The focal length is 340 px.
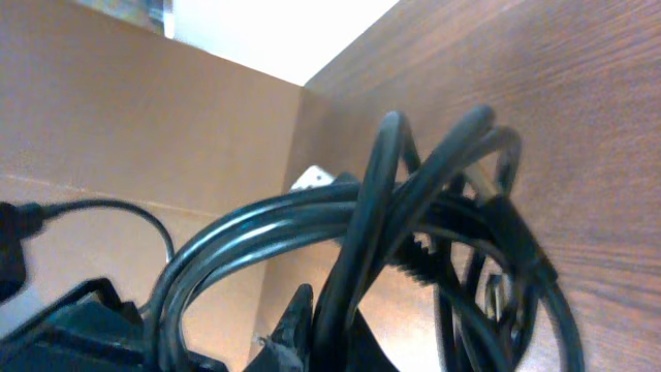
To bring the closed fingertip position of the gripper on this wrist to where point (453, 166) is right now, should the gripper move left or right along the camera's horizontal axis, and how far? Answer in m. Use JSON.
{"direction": "right", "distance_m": 0.032}

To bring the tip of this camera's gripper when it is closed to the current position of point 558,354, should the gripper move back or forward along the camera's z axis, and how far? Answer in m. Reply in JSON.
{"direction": "forward", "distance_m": 0.136}

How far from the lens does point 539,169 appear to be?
0.902 feet

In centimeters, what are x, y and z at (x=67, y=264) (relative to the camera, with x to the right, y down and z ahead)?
(-56.7, 17.3, 72.5)

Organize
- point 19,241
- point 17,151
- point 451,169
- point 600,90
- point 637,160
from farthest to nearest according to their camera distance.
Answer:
point 17,151
point 600,90
point 637,160
point 19,241
point 451,169

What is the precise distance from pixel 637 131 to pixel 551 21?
13.4cm

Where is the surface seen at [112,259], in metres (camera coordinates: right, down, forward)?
(-0.490, 0.171, 0.756)

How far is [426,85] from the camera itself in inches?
17.43

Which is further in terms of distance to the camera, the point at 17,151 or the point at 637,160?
the point at 17,151

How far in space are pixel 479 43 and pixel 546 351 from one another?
307 millimetres

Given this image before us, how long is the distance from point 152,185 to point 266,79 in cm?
40.2

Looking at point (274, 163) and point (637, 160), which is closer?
point (637, 160)

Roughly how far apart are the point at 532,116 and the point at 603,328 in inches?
6.74

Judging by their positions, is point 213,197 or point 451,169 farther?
point 213,197

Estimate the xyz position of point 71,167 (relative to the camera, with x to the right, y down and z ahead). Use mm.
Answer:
(-557, -36, 723)

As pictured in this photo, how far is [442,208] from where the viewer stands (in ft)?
0.320

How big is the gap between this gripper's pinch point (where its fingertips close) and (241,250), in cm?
3.0

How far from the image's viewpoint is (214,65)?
85.7 centimetres

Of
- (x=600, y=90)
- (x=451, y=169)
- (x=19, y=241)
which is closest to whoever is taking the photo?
(x=451, y=169)

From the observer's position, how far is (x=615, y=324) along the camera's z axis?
0.208 metres

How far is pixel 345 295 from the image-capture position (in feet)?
0.242

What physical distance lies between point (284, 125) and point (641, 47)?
0.779m

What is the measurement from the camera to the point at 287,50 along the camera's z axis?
0.797 m

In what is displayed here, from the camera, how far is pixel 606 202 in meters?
0.227

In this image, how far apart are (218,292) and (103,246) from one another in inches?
11.04

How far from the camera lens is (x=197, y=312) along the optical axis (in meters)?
0.814

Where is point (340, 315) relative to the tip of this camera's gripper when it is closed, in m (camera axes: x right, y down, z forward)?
(0.003, -0.007, -0.022)
